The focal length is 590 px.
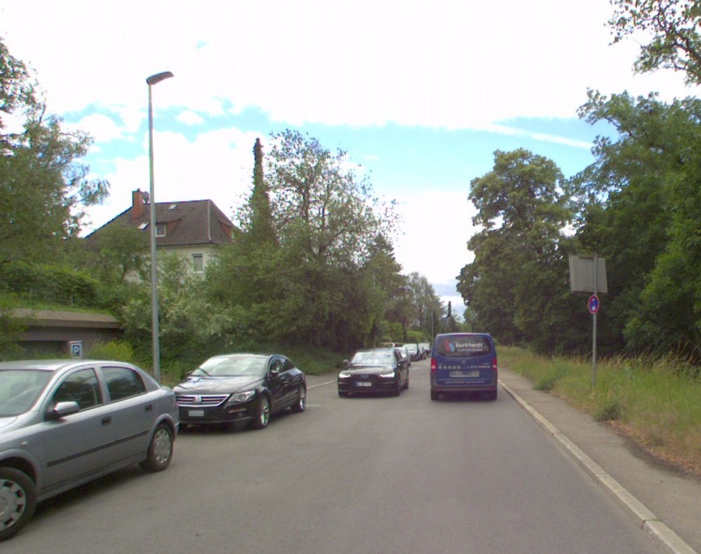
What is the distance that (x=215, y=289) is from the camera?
124 ft

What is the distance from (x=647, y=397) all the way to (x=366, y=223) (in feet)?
88.8

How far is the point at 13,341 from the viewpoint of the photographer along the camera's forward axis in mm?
19902

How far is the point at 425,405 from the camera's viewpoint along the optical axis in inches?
584

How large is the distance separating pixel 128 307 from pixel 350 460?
25.3 metres

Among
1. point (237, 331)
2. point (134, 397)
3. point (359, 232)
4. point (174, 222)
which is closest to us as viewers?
point (134, 397)

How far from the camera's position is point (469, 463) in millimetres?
7163

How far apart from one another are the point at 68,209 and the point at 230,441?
9.12 meters

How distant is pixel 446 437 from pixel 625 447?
2939mm

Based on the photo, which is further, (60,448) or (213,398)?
(213,398)

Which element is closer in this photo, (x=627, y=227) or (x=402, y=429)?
(x=402, y=429)

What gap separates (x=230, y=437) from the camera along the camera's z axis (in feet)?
33.8

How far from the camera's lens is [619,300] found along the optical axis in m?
34.2

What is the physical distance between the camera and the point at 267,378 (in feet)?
39.0

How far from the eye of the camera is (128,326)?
3085cm

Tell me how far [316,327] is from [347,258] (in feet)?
14.2

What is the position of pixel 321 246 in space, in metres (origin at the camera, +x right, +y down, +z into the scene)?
(-1.22, -1.50, 30.84)

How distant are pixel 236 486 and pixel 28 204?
11.6m

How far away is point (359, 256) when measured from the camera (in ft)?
126

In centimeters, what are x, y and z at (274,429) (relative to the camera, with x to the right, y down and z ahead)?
(-135, 282, 1119)

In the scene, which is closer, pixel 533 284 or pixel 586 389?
pixel 586 389

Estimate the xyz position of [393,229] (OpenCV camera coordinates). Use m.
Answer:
(2.82, -2.82, 36.42)

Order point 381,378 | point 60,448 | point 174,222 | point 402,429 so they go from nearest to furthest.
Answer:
point 60,448, point 402,429, point 381,378, point 174,222
